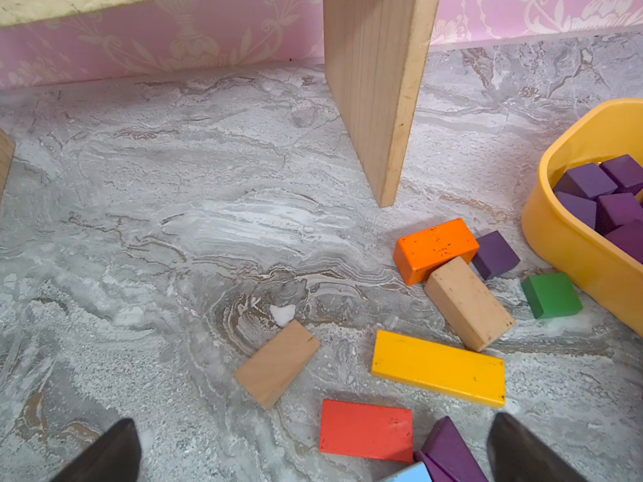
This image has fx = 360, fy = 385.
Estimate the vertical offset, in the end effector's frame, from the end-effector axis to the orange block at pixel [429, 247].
Down 0.052 m
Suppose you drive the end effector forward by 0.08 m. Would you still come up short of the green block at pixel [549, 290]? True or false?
True
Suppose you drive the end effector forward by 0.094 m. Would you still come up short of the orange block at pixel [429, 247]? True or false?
True
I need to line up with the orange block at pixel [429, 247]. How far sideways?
Right 0.092 m
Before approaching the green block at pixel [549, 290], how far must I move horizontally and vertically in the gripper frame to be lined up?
Right 0.182 m; down 0.076 m
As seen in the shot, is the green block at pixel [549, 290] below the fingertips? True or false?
False
